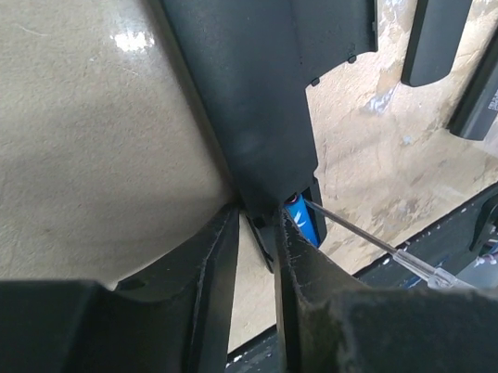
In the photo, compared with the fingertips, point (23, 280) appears lower.
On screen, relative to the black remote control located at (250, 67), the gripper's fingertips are lower.
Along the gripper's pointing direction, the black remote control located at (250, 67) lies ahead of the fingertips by 1.1 cm.
